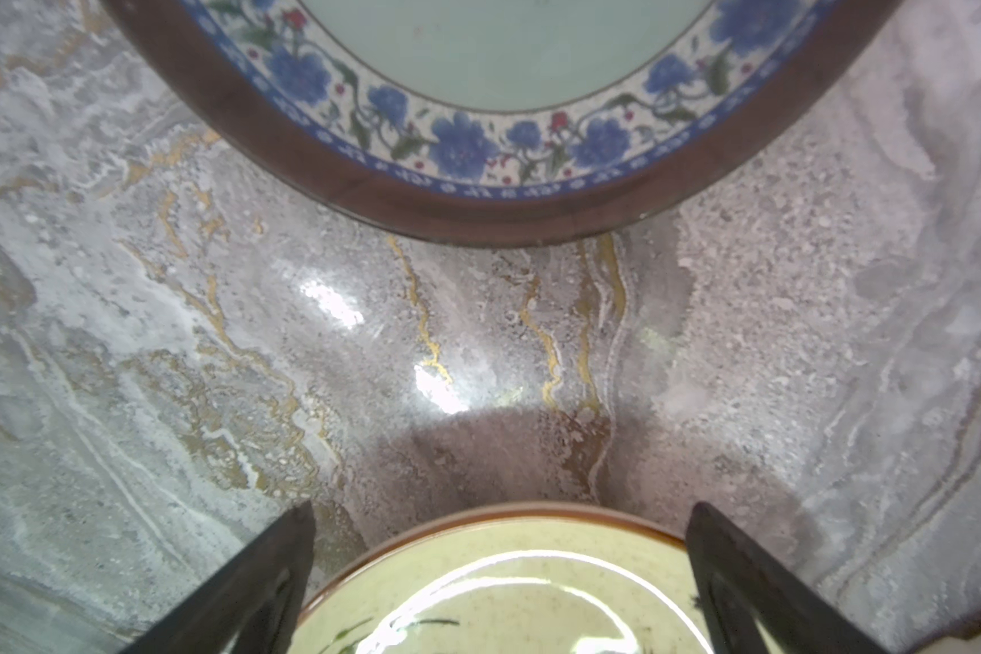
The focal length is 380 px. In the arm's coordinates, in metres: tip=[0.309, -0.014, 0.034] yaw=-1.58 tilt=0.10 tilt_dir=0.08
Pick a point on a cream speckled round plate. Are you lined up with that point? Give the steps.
Cream speckled round plate: pixel (532, 552)
Going straight down, the gripper lands at: (497, 452)
Error right in the picture: about 0.010 m
Error up in the picture: about -0.022 m
Picture right, in the arm's axes = (cos(yaw), sin(yaw)) = (cos(-1.58), sin(-1.58)) = (-0.009, -1.000)
Picture up, in the arm's axes = (-sin(yaw), cos(yaw)) = (1.000, -0.009)
Move = error right * picture right + error up * picture up = 0.010 * (-0.009, -1.000) + (-0.022) * (1.000, -0.009) = (-0.022, -0.010) m
New position = tip + move = (0.309, -0.014) + (-0.022, -0.010) = (0.287, -0.024) m
Distance to move = sqrt((-0.022)^2 + (-0.010)^2) = 0.024 m
Lined up (within 0.02 m)? 0.024 >= 0.02, so no
